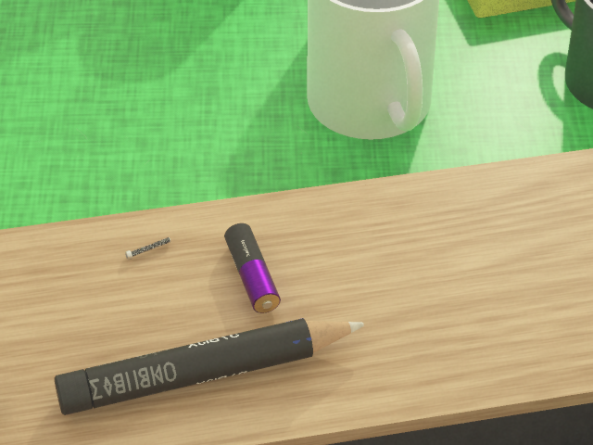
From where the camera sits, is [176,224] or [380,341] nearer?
[380,341]

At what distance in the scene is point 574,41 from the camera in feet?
3.77

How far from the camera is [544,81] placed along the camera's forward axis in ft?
3.88

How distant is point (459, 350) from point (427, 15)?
1.123ft

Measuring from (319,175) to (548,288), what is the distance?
0.31m

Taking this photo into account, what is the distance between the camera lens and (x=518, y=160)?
2.935ft

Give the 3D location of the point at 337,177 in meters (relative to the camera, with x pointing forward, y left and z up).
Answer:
(1.117, -0.028, 0.030)

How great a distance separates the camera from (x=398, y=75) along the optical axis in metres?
1.10

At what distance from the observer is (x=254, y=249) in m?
0.83

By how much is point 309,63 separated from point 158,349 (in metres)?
0.38

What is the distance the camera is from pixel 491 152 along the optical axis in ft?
3.72

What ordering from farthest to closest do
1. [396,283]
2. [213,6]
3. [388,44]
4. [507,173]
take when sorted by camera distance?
[213,6] → [388,44] → [507,173] → [396,283]

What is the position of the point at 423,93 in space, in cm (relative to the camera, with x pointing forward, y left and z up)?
(113.7, -8.7, 8.8)

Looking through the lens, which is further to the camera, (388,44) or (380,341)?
(388,44)

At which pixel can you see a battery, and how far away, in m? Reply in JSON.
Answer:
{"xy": [252, 268], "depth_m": 0.822}

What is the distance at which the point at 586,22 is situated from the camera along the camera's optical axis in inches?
44.23

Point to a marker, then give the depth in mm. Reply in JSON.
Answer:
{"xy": [195, 363], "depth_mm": 777}

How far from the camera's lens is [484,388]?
78.8 cm

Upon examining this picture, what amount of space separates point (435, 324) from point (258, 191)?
315 mm
